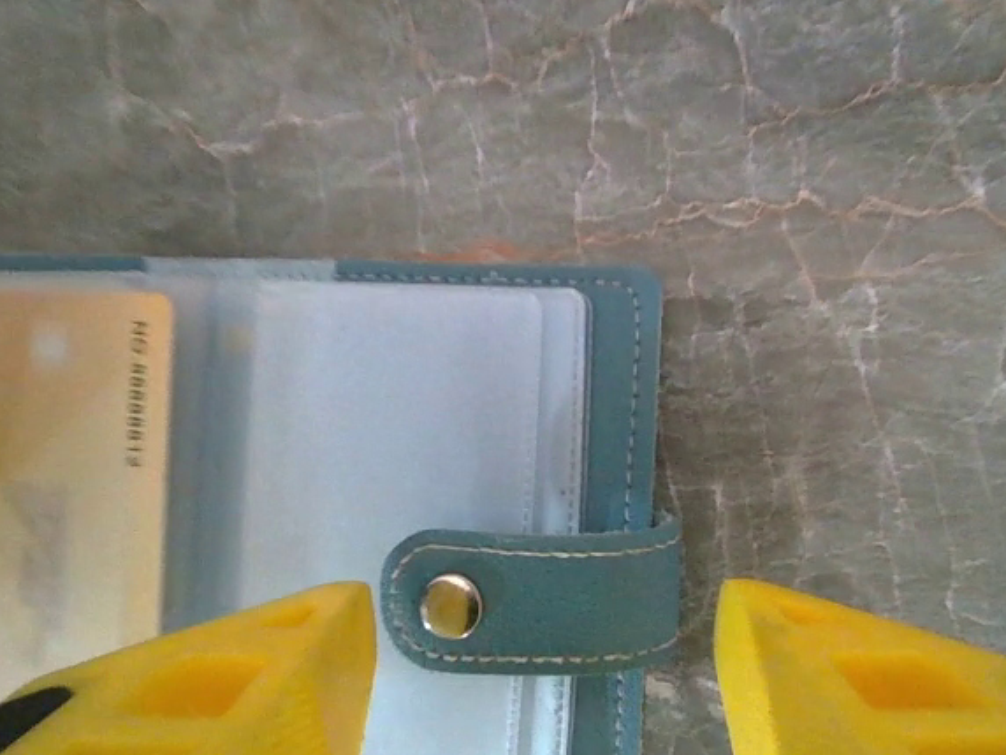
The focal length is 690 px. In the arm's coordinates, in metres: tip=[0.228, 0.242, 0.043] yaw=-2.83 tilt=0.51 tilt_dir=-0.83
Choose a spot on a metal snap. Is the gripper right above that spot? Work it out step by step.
Metal snap: pixel (451, 604)
Spot straight below the gripper: (559, 588)
Offset right in the picture ≈ -0.016 m
Offset up in the picture ≈ -0.002 m
Picture right, in the arm's axes = (cos(yaw), sin(yaw)) = (cos(-2.83), sin(-2.83)) = (-0.952, -0.307)
Picture up, in the arm's axes = (-sin(yaw), cos(yaw)) = (0.307, -0.952)
Move = offset right × picture right + offset up × picture up = -0.016 × (-0.952, -0.307) + (-0.002) × (0.307, -0.952) = (0.015, 0.007) m
Goal = tip + move = (0.228, 0.242) + (0.015, 0.007) = (0.243, 0.249) m
Length of the move = √(0.015² + 0.007²) = 0.017 m
Lined up (within 0.02 m)? 0.017 < 0.02, so yes
